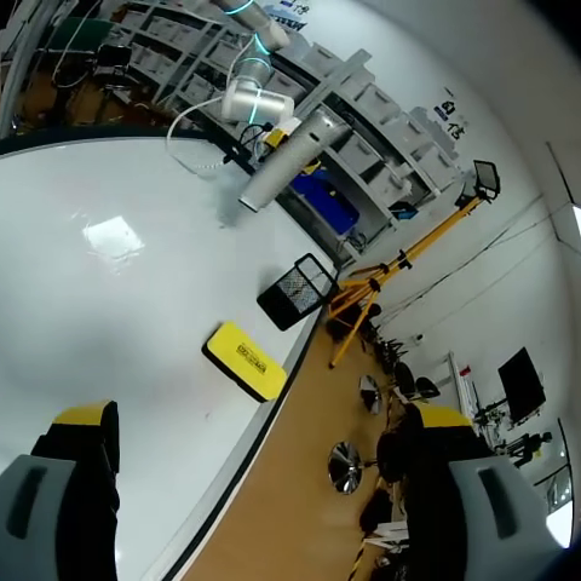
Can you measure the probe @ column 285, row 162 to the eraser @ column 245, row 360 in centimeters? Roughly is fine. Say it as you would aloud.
Twenty-seven centimetres.
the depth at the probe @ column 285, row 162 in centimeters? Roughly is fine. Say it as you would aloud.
Thirty-two centimetres.
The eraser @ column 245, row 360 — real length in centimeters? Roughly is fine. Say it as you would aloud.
Eleven centimetres.
